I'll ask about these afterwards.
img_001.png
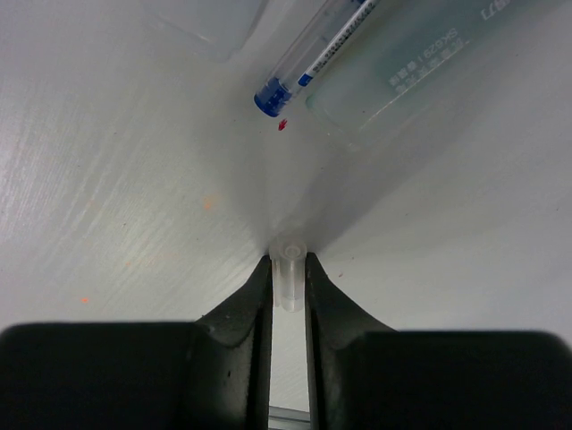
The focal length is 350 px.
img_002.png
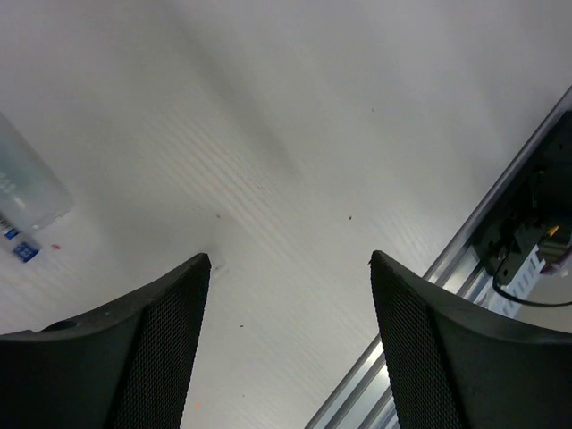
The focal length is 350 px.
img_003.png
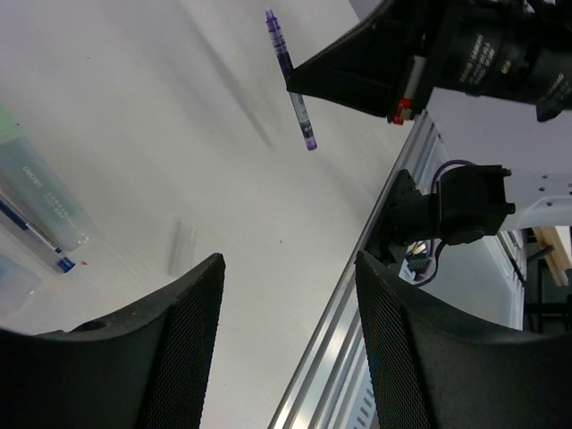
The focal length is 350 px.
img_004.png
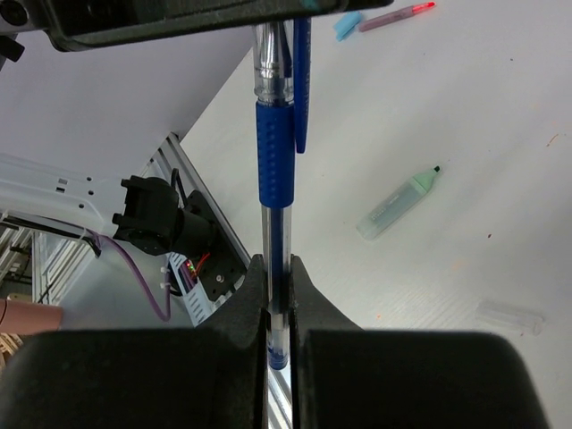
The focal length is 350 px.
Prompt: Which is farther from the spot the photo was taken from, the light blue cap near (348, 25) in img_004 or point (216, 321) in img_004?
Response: the light blue cap near (348, 25) in img_004

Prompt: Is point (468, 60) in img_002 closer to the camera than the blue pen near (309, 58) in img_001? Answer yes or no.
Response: no

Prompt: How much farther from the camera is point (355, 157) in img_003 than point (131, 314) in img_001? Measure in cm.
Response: 31.7 cm

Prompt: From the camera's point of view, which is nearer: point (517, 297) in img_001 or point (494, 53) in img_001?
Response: point (494, 53) in img_001

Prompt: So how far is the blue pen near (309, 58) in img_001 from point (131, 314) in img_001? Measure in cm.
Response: 14.5 cm

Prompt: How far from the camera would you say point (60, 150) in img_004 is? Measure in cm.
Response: 65.5 cm

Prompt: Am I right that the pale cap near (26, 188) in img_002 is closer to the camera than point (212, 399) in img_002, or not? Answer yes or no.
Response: yes

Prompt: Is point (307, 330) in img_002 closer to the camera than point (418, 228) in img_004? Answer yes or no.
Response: yes

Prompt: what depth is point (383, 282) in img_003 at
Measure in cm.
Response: 10.7 cm

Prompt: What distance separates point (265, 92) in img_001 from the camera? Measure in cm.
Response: 9.2 cm

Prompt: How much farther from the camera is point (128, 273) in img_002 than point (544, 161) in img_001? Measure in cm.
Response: 6.5 cm

